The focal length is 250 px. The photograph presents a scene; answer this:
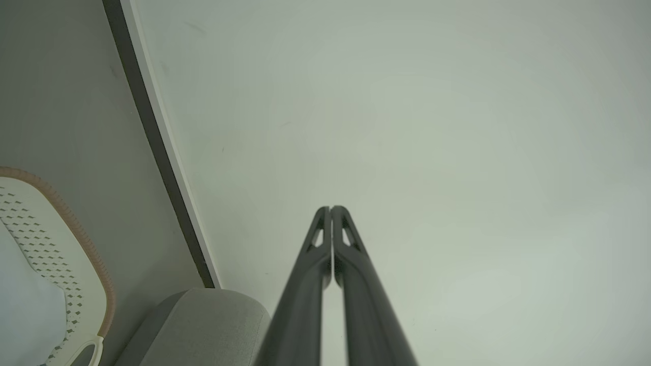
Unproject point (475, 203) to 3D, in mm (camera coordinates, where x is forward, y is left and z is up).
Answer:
(714, -435, -29)

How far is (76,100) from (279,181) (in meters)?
0.46

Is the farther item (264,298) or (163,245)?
(264,298)

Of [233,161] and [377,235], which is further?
[377,235]

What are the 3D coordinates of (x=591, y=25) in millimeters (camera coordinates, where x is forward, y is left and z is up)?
(473, -554, 351)

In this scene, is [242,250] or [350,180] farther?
[242,250]

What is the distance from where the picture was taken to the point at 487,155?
2.095 feet

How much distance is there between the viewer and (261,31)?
522 millimetres

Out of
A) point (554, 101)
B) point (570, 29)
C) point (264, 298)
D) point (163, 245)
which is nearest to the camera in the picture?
point (570, 29)

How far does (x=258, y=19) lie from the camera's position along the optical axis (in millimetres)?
510

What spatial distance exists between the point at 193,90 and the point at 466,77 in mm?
637

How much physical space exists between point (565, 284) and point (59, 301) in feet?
4.58

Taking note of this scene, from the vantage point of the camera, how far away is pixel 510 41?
0.51 meters

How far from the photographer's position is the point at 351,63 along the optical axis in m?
0.55

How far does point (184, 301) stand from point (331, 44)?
2.388ft

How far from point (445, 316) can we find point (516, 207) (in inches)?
21.48

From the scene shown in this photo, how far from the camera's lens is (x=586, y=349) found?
42.47 inches

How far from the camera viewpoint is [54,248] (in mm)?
345

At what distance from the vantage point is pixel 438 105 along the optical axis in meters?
0.58

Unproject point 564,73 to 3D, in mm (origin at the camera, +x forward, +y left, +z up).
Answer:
(526, -534, 268)

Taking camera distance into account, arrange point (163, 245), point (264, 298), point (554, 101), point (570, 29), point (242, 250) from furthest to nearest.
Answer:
point (264, 298) > point (242, 250) > point (163, 245) > point (554, 101) > point (570, 29)

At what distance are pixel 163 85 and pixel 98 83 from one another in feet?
0.41

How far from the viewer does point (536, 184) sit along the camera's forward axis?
2.190ft
